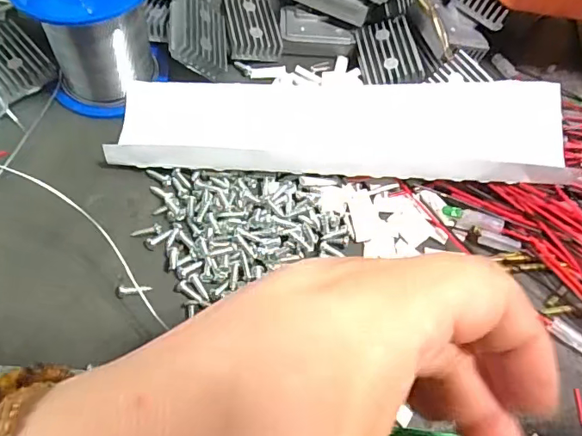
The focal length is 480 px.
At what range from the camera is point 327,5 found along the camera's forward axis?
11.33 inches

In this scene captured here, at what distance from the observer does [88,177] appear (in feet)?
0.795

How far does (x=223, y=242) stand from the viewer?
22.0 cm

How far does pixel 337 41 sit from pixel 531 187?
0.454 ft

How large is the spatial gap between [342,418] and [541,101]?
0.719ft

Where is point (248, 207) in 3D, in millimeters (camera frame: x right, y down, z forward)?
(-21, -5, 233)

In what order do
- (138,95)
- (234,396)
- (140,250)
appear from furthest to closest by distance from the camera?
1. (138,95)
2. (140,250)
3. (234,396)

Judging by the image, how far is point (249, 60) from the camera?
28.6 centimetres

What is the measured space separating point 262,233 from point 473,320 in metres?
0.128

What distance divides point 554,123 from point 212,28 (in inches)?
7.48

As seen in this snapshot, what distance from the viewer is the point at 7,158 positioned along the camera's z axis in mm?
238

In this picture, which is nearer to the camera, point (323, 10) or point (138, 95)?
point (138, 95)

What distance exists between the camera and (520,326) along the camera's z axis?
127 millimetres

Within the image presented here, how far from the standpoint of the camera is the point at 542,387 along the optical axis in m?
0.130

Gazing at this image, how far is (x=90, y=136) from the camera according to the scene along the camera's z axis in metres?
0.254

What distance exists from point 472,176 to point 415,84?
6.6cm

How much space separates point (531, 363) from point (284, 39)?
22.6 cm

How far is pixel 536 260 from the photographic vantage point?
0.756 feet

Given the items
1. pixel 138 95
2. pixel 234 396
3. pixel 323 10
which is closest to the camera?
pixel 234 396

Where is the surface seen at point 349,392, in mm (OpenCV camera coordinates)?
(11, 34, 93)

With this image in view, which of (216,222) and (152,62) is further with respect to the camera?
(152,62)

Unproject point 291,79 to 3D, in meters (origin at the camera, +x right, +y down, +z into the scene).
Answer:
(0.000, -0.081, 0.283)

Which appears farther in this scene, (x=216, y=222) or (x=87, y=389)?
(x=216, y=222)
